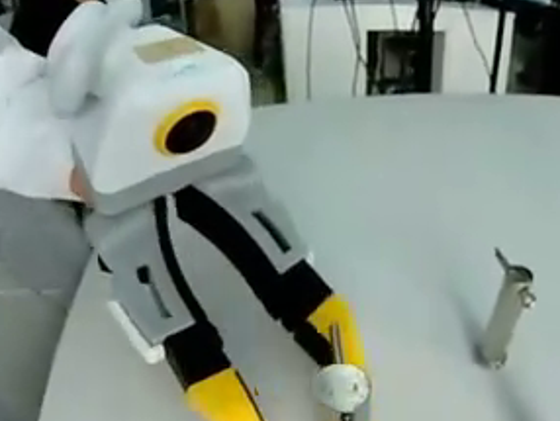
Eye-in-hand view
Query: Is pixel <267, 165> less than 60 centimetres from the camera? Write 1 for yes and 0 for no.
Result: 1
